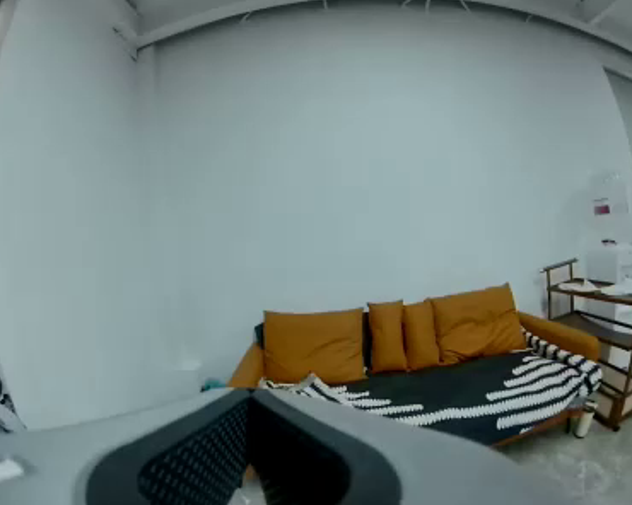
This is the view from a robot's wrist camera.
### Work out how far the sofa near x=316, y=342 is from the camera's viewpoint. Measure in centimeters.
Approximately 126.7 centimeters.

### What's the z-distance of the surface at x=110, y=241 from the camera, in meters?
About 1.074 meters.

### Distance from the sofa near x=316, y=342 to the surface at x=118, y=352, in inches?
My estimate is 41.1 inches.

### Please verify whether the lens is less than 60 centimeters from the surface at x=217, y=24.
no

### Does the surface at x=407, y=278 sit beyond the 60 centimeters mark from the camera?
yes

